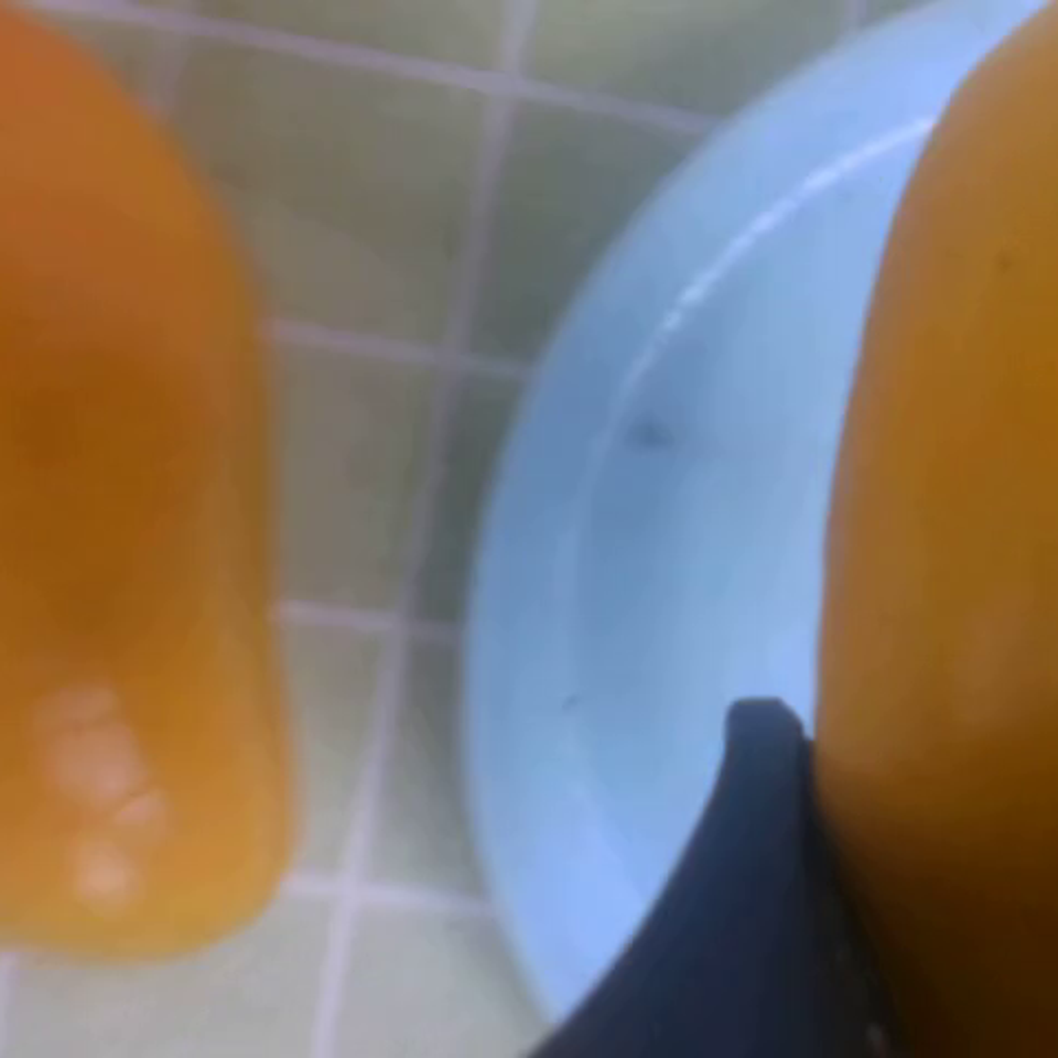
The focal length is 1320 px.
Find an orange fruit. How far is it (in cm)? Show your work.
Position in the image: (95, 508)
Endpoints: (128, 98), (128, 957)
Apparent size = 957 − 98 = 859 px
Real size ≈ 9.4 cm
Distance = focal length × real size ÷ apparent size = 1320 × 9.4 ÷ 859 = 14.4 cm
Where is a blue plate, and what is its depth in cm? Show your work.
Position in the image: (627, 598)
Endpoints: (526, 981), (830, 51)
Apparent size = √((830 − 526)² + (981 − 51)²) = 978 px
Real size ≈ 13.7 cm
Distance = focal length × real size ÷ apparent size = 1320 × 13.7 ÷ 978 = 18.5 cm
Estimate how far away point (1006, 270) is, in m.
0.081
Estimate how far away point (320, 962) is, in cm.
19.8
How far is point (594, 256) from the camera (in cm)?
19.6
